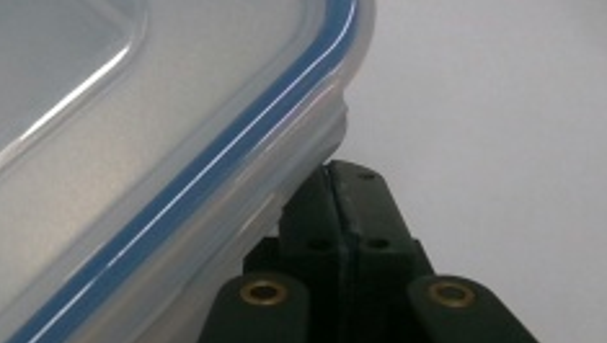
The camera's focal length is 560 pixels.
From this vantage point, how far off is point (x=238, y=88)?
a: 13.5cm b: 20.6cm c: 31.5cm d: 8.8cm
-> a
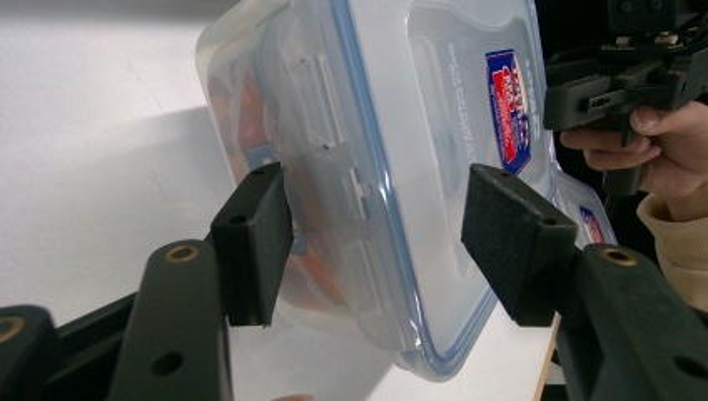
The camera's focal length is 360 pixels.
From this vantage point, how far off is point (x=87, y=191)?
a: 11.2cm b: 7.1cm
-> a
